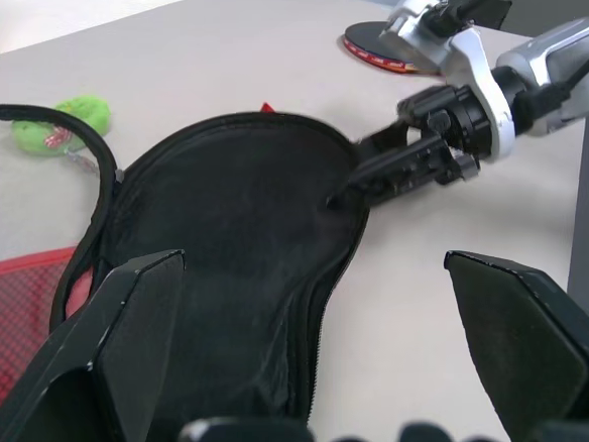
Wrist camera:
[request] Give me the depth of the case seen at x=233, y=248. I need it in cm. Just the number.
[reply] 24.9
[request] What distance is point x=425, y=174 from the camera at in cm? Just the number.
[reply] 24.6
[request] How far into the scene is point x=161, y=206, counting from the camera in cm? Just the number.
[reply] 27.3
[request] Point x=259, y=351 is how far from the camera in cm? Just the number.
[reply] 20.6
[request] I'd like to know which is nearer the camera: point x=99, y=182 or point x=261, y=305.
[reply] point x=261, y=305
